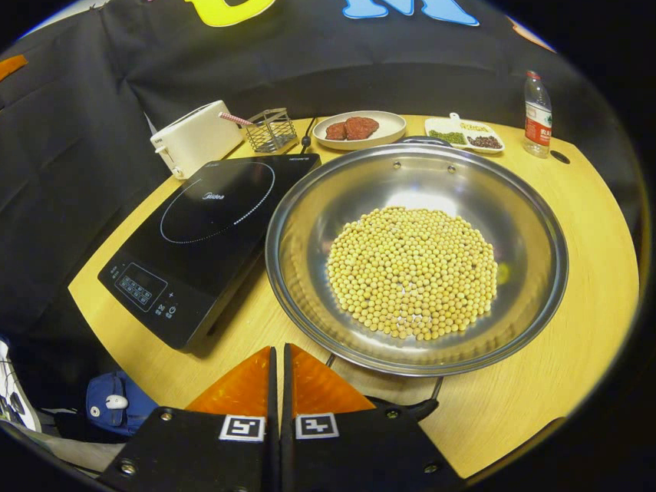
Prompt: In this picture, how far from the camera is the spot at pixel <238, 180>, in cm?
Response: Around 35.0cm.

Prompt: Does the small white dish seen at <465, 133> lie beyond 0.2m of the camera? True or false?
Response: True.

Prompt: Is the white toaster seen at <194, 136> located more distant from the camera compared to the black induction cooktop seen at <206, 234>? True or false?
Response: True.

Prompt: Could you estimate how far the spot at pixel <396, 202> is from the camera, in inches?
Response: Around 11.7in.

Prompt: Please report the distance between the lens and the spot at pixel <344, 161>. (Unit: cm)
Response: Around 28.5cm.

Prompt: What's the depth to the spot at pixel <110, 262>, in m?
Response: Around 0.264m.

